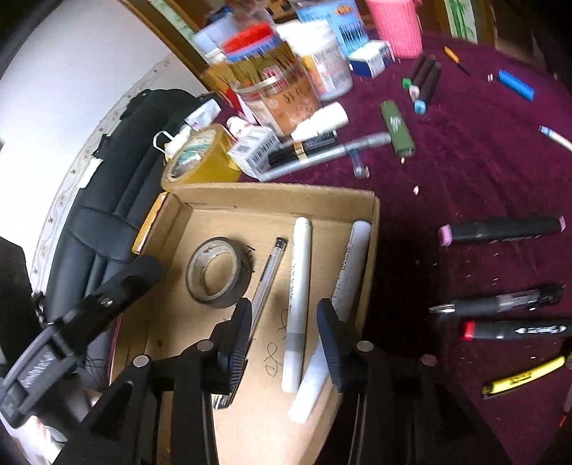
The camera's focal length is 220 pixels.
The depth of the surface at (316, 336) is 5.4 inches.
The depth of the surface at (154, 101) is 35.5 inches.
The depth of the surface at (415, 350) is 4.3 inches.
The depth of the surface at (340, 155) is 7.6 inches.
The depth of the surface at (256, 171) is 8.7 inches.
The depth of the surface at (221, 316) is 6.7 inches.
